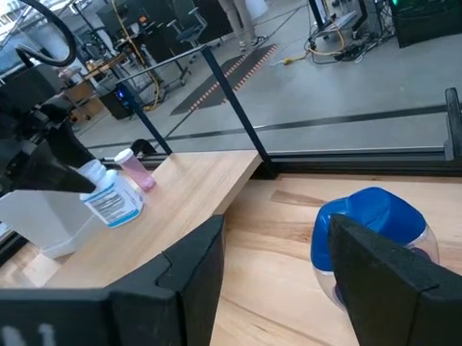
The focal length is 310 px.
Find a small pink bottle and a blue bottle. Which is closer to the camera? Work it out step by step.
Small pink bottle: at (126, 160), depth ~ 42.3 cm
Blue bottle: at (372, 206), depth ~ 17.3 cm
Comparison: 17.3 < 42.3
Closer to the camera: blue bottle
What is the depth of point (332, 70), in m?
2.69
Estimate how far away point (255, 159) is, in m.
0.38
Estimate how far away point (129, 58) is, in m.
4.04
